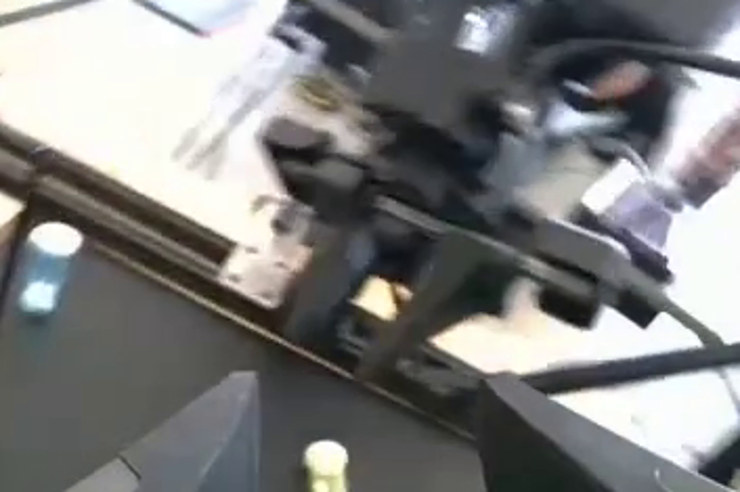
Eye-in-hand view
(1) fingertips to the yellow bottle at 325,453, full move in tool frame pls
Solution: right: 5 millimetres; down: 196 millimetres; forward: 288 millimetres
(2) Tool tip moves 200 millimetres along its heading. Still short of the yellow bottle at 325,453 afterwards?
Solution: yes
